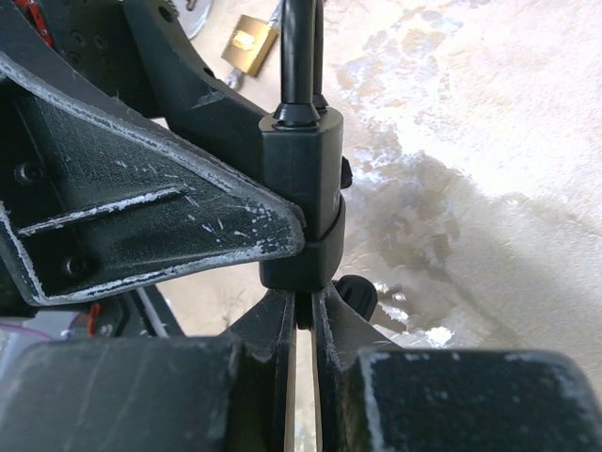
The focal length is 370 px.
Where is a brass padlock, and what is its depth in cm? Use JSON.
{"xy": [251, 41], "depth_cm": 33.4}
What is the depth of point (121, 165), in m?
0.101
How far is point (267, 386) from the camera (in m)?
0.047
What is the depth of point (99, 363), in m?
0.033
